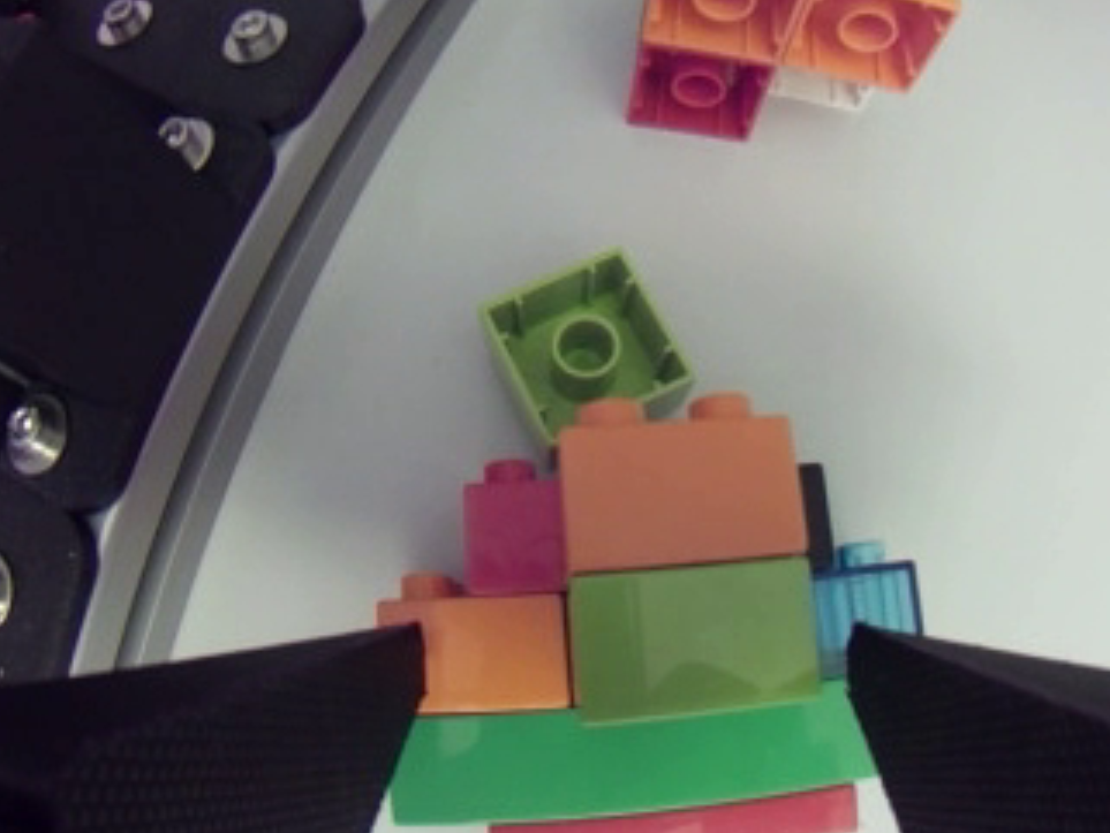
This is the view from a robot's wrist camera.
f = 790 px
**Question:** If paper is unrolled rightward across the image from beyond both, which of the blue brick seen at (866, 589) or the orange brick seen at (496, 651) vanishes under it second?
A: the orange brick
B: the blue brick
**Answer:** B

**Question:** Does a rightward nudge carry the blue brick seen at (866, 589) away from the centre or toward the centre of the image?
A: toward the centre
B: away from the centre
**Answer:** B

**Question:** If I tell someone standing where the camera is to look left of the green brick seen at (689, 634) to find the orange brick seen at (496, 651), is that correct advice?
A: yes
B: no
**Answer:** A

